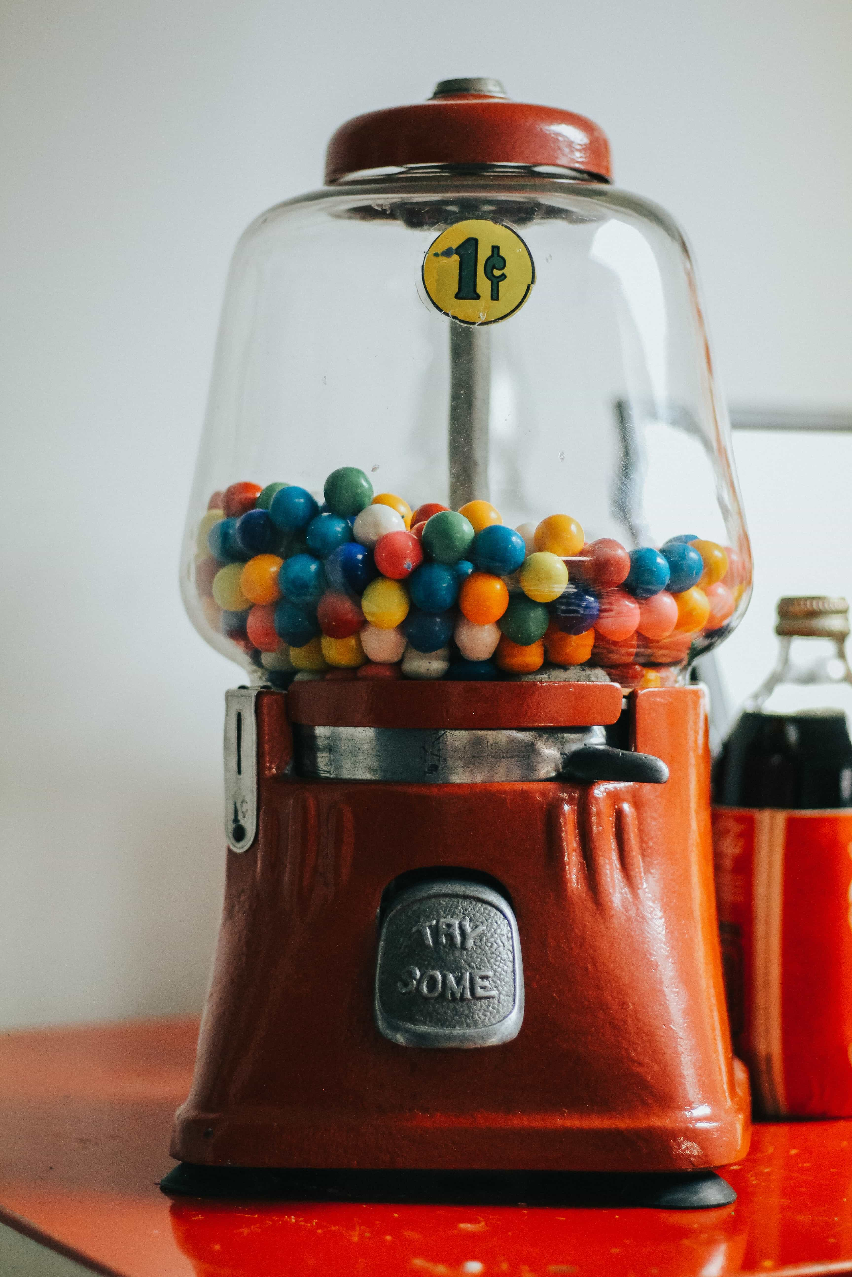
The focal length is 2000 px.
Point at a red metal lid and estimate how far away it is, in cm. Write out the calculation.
Pixel: (469, 133)
Endpoints: (333, 136), (604, 133)
Size in the image = sqrt((604 - 333)^2 + (136 - 133)^2) = 271 px
Physical size: about 9.0 cm
Distance from the camera = focal length * physical size / size in the image = 2000 * 9.0 / 271 = 66.4 cm
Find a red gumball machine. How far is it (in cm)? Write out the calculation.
Pixel: (469, 669)
Endpoints: (461, 87), (469, 1167)
Size in the image = sqrt((469 - 461)^2 + (1167 - 87)^2) = 1080 px
Physical size: about 34.6 cm
Distance from the camera = focal length * physical size / size in the image = 2000 * 34.6 / 1080 = 64.1 cm
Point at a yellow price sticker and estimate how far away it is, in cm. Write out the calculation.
Pixel: (478, 272)
Endpoints: (423, 271), (534, 273)
Size in the image = sqrt((534 - 423)^2 + (273 - 271)^2) = 111 px
Physical size: about 3.6 cm
Distance from the camera = focal length * physical size / size in the image = 2000 * 3.6 / 111 = 64.9 cm
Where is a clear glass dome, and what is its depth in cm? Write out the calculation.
Pixel: (457, 418)
Endpoints: (208, 418), (730, 460)
Size in the image = sqrt((730 - 208)^2 + (460 - 418)^2) = 524 px
Physical size: about 17.7 cm
Distance from the camera = focal length * physical size / size in the image = 2000 * 17.7 / 524 = 67.6 cm
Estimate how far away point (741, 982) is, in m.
0.731
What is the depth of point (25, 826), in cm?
83.8
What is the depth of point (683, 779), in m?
0.656
